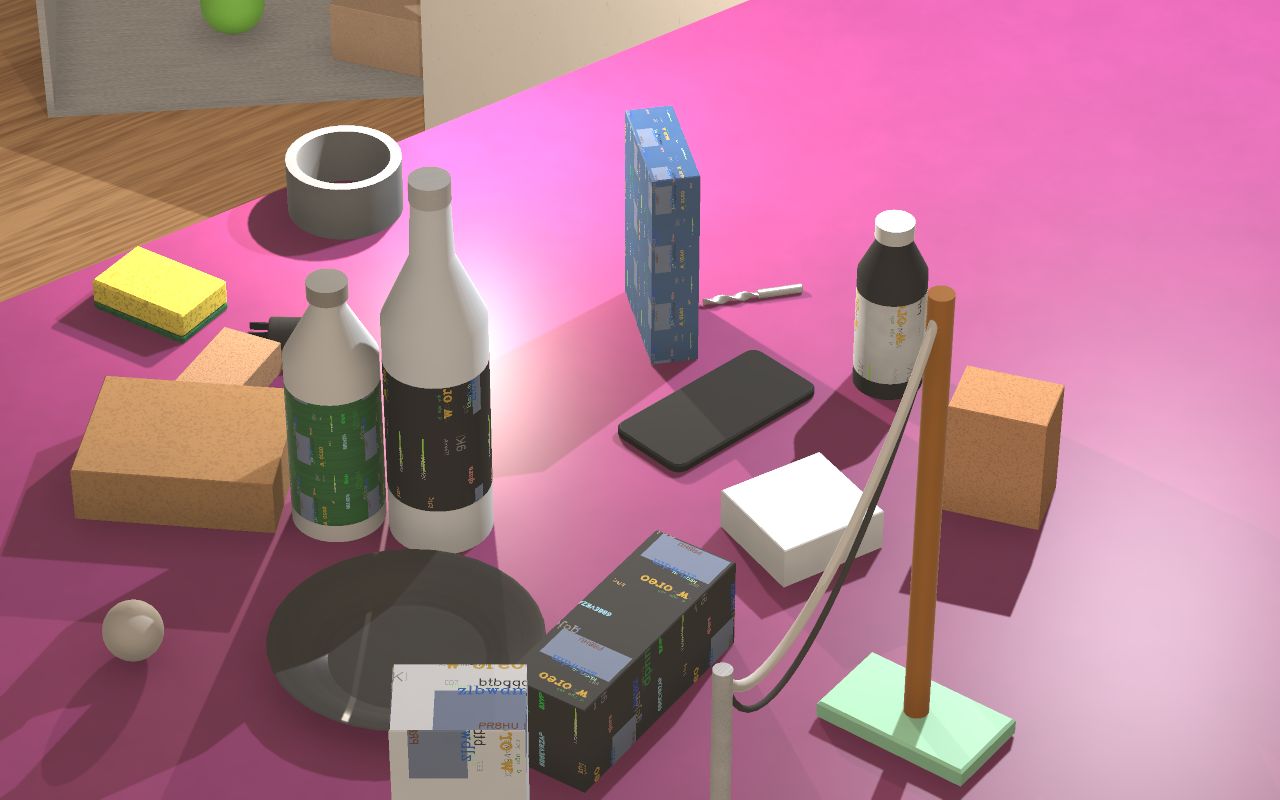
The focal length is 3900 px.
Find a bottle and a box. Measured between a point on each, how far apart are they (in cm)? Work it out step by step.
Bottle: at (334, 416), depth ≈ 275.9 cm
Box: at (626, 656), depth ≈ 261.6 cm
Difference across the image ≈ 26.2 cm
Depth difference = 275.9 - 261.6 = 14.3 cm
Total distance = √(difference across the image² + depth difference²) = √(26.2² + 14.3²) = 29.8 cm
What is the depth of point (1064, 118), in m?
3.279
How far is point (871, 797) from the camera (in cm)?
261.4
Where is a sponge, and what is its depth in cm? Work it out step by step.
Location: (160, 294)
Edges: (103, 272), (215, 316)
Span in pixels = √((215 - 103)² + (316 - 272)²) = 120 px
True span ≈ 9.6 cm
Distance from the camera = focal length × true span / span in pixels = 3900 × 9.6 / 120 = 312.0 cm
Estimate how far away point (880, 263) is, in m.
2.903
